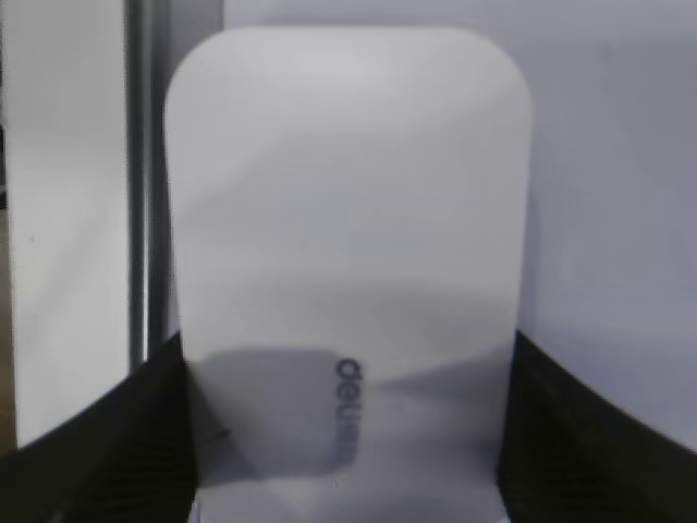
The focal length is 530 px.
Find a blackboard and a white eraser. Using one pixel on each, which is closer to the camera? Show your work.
Blackboard: at (610, 163), depth ≈ 13.1 cm
White eraser: at (349, 196), depth ≈ 8.9 cm
Comparison: 8.9 < 13.1
Closer: white eraser
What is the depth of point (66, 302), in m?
0.136
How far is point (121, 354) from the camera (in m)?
0.141
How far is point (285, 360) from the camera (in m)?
0.097
